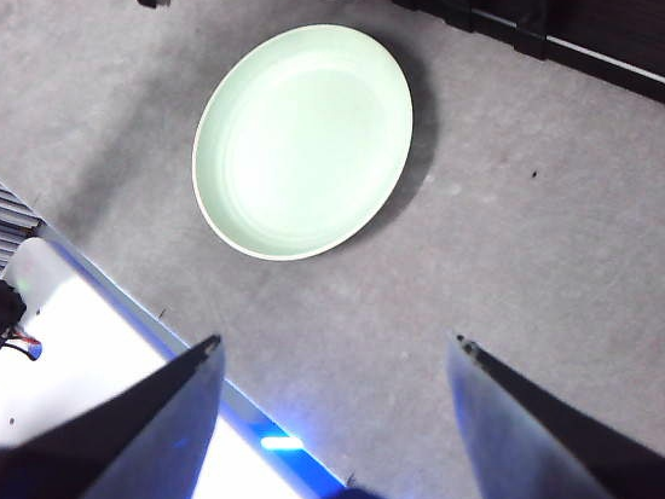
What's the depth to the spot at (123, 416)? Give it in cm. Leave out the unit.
8.9

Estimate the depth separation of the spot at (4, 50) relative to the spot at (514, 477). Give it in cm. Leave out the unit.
57.9

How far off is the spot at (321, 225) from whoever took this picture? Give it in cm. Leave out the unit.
43.6

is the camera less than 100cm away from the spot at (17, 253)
yep

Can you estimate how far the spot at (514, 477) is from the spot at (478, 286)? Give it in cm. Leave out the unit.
28.6

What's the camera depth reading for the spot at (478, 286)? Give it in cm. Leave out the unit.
37.5

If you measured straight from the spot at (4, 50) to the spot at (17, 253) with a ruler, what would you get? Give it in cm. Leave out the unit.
27.4

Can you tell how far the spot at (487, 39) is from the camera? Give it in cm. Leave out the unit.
41.1

